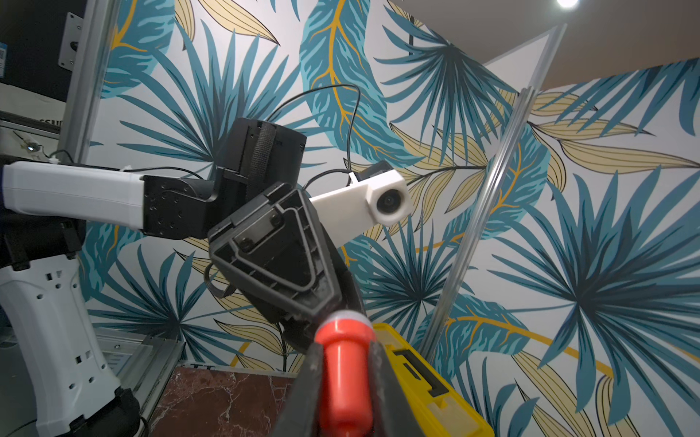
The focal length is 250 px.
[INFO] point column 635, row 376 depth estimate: 0.423 meters
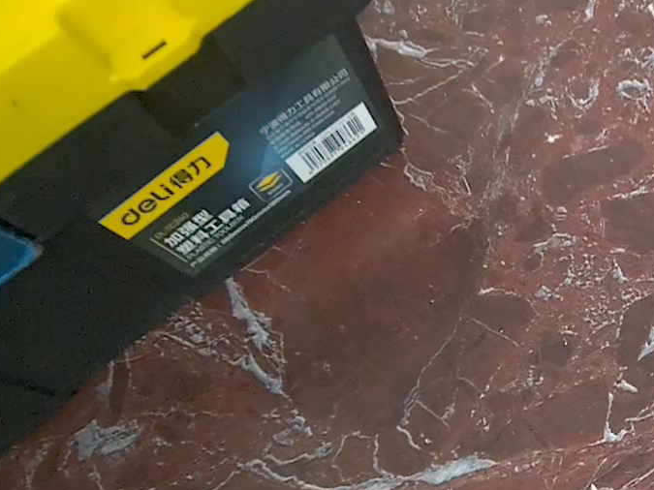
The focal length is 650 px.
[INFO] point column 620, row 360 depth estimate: 0.270 meters
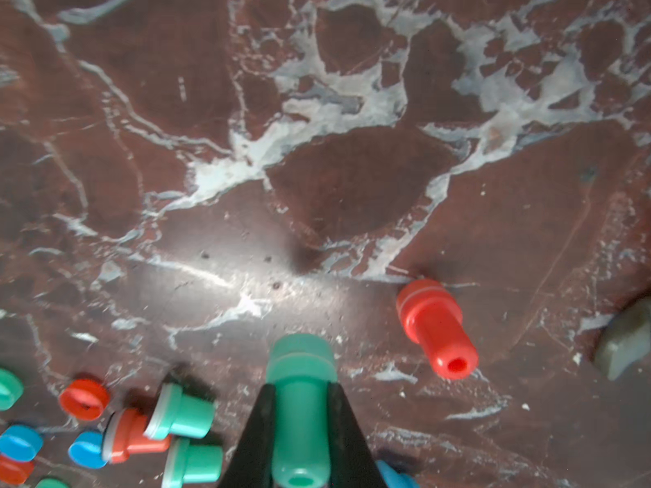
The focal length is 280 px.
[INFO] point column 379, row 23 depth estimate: 0.099 meters
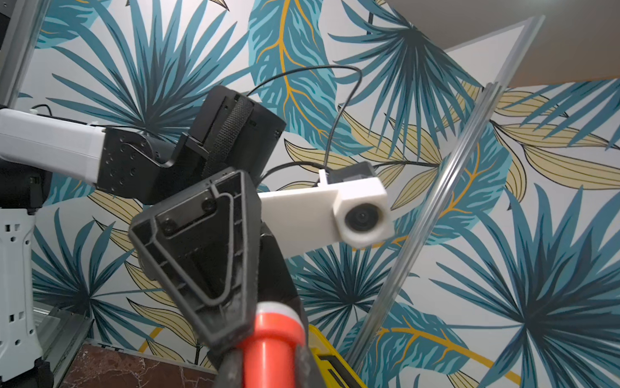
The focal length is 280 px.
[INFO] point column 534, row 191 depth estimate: 0.696 meters
